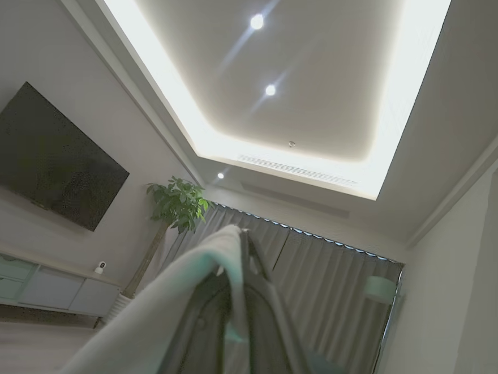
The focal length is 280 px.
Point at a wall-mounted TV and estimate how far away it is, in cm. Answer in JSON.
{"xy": [44, 157], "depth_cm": 220.5}
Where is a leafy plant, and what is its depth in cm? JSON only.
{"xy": [177, 203], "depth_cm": 346.4}
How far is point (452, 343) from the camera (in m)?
1.433
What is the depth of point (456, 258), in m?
1.793
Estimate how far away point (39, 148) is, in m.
2.149
